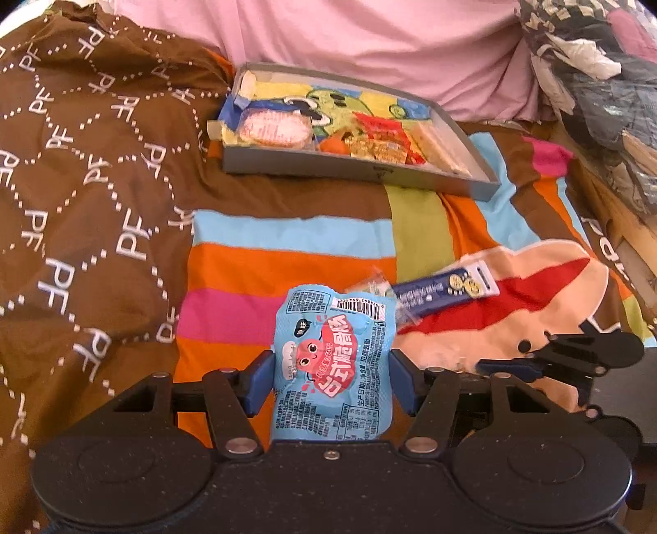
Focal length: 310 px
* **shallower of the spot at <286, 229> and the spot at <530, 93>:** the spot at <286, 229>
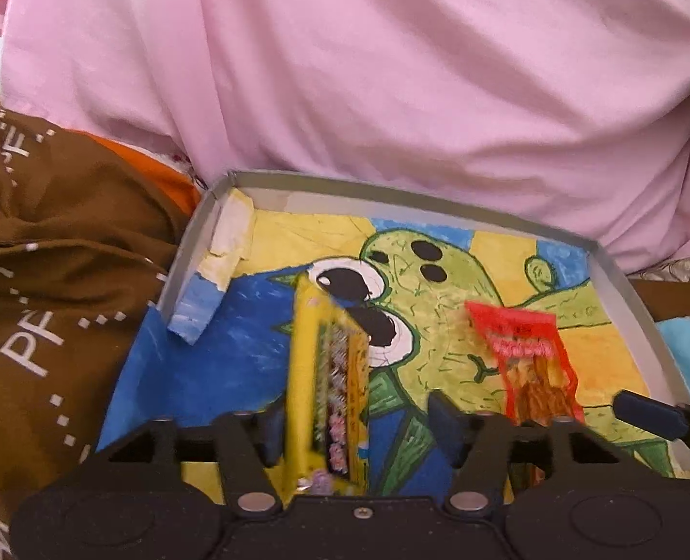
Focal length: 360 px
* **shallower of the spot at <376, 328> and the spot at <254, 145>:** the spot at <376, 328>
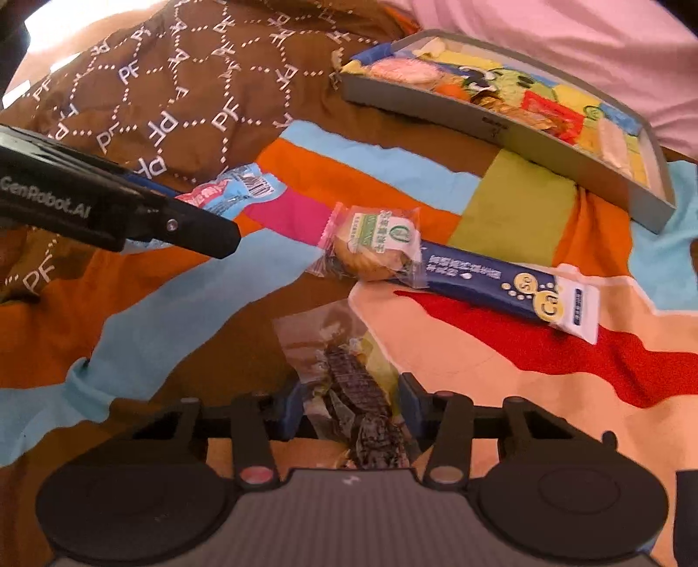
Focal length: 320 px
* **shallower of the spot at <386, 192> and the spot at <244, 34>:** the spot at <386, 192>
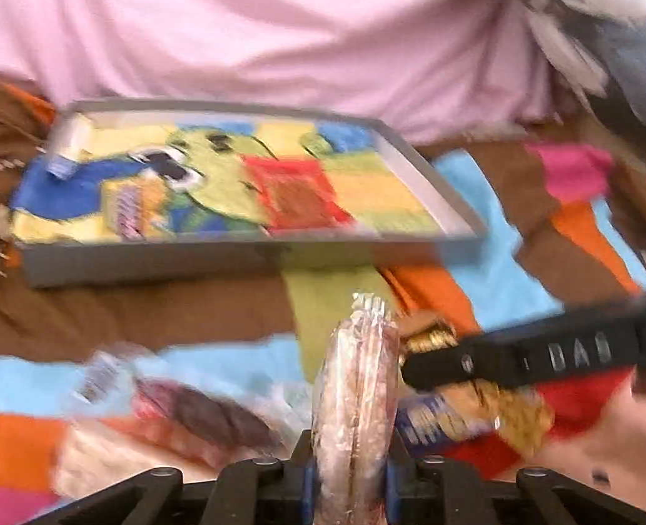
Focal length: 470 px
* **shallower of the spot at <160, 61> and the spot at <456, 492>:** the spot at <456, 492>
